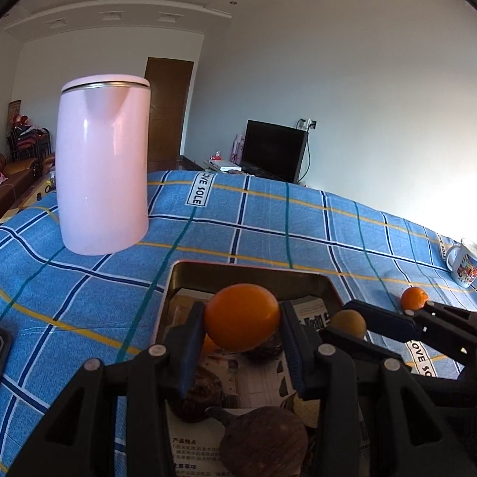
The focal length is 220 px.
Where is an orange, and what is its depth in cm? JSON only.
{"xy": [241, 317], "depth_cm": 9.9}
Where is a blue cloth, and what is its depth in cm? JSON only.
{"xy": [68, 308], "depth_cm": 16.0}
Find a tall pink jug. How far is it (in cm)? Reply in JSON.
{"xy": [102, 128], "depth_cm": 17.3}
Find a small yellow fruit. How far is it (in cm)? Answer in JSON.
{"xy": [349, 321], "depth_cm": 11.8}
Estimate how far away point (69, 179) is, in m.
0.188
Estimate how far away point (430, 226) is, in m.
0.928
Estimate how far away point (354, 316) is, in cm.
11.9
